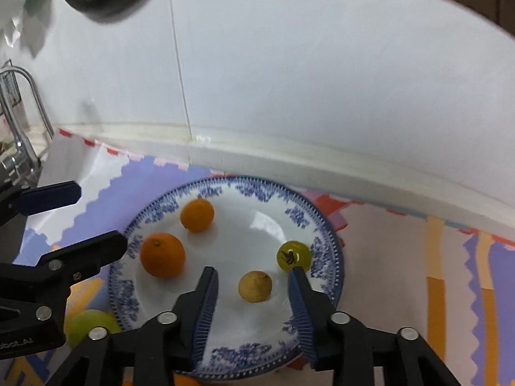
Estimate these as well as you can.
Input: If the big yellow-green fruit at (79, 324) were pushed directly toward the centre of the photo, which way would it move in the image, left or right?
Output: Right.
Input: Would moving the big yellow-green fruit at (79, 324) rightward in the camera view bring it horizontally closer to the small brownish-yellow fruit at (254, 285)?
Output: Yes.
